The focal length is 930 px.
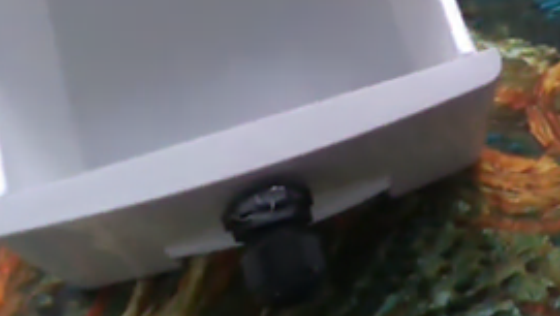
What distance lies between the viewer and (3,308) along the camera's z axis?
1.246 ft

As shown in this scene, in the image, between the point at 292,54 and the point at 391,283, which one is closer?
the point at 391,283

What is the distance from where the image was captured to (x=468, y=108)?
1.017ft

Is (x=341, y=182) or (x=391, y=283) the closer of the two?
(x=341, y=182)

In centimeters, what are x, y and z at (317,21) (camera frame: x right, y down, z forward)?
(1.6, -5.9, 40.3)

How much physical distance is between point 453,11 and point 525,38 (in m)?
0.105

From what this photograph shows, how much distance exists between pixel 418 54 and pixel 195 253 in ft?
0.384

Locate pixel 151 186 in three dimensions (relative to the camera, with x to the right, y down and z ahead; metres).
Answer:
(-0.038, 0.009, 0.295)

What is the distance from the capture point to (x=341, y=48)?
0.397 meters

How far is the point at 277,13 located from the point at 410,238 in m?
0.115

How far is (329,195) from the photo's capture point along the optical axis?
33.6 centimetres

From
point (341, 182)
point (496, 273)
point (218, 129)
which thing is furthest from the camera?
point (218, 129)

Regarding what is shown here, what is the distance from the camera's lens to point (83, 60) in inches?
16.11

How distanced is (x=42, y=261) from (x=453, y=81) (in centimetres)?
15.1

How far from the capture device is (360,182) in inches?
13.37

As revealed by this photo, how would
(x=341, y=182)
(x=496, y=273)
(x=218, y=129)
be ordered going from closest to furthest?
(x=341, y=182), (x=496, y=273), (x=218, y=129)

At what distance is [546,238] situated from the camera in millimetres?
360

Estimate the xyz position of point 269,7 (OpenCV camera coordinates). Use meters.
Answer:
(-0.005, -0.066, 0.408)

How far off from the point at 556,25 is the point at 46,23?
218 millimetres

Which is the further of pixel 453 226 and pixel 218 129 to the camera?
pixel 218 129

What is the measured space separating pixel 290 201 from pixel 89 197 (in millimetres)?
60

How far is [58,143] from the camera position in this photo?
0.372 metres

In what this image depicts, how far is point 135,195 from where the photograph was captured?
0.969 feet
